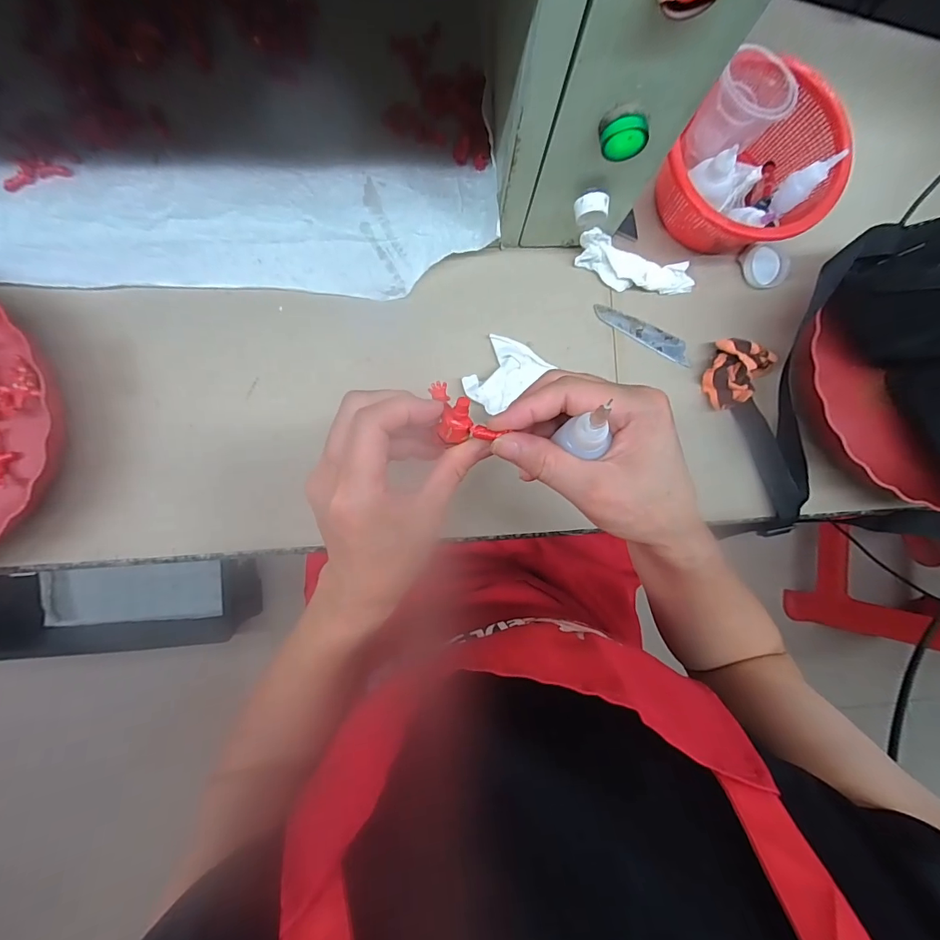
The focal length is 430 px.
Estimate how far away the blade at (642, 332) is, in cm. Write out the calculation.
Opposite edges: (593, 309), (687, 356)
Real span ≈ 9.9 cm
Span in the image = √((687 − 593)² + (356 − 309)²) = 105 px
Distance from the camera = focal length × real span ÷ span in the image = 430 × 9.9 ÷ 105 = 40.5 cm
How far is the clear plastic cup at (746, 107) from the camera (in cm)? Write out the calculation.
Opposite edges: (769, 50), (688, 169)
Real span ≈ 12.0 cm
Span in the image = √((769 − 688)² + (169 − 50)²) = 144 px
Distance from the camera = focal length × real span ÷ span in the image = 430 × 12.0 ÷ 144 = 35.8 cm
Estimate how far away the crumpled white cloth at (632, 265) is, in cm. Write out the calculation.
Opposite edges: (579, 241), (694, 285)
Real span ≈ 11.3 cm
Span in the image = √((694 − 579)² + (285 − 241)²) = 123 px
Distance from the camera = focal length × real span ÷ span in the image = 430 × 11.3 ÷ 123 = 39.5 cm
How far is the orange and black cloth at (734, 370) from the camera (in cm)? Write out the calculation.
Opposite edges: (709, 361), (776, 361)
Real span ≈ 6.2 cm
Span in the image = 776 − 709 = 67 px
Distance from the camera = focal length × real span ÷ span in the image = 430 × 6.2 ÷ 67 = 39.8 cm
